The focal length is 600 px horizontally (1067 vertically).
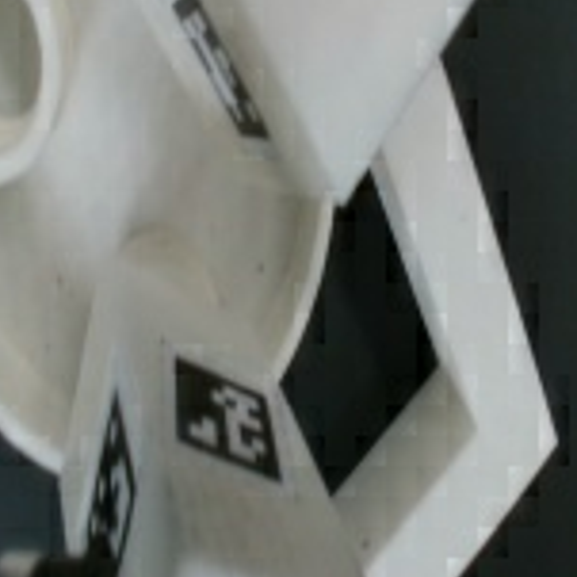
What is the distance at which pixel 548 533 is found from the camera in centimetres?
22.2

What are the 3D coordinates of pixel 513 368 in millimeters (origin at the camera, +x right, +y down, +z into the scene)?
(66, 13, 173)

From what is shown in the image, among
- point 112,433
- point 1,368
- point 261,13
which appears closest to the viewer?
point 261,13

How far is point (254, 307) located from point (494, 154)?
0.08m

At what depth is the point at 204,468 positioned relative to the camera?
0.336ft

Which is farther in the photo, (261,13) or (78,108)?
(78,108)

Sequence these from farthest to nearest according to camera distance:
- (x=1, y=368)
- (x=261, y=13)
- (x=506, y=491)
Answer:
1. (x=506, y=491)
2. (x=1, y=368)
3. (x=261, y=13)

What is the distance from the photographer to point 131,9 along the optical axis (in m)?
0.16

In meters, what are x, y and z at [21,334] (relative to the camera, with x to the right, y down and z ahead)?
(-0.070, 0.007, 0.164)

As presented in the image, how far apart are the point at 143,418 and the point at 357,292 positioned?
10.0cm

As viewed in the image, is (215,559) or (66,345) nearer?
(215,559)

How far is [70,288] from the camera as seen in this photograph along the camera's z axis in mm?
166

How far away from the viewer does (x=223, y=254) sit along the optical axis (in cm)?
17.3

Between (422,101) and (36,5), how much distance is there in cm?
9.1

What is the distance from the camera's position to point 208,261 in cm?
17.2

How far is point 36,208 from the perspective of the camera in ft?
0.53

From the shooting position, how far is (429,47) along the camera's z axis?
8.9cm

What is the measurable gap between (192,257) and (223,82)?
5.7 centimetres

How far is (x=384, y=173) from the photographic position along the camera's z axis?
0.16 meters

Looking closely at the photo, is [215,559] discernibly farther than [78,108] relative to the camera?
No

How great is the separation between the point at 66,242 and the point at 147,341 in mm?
55

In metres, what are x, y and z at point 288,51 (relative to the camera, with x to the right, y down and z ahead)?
(0.000, -0.019, 0.086)
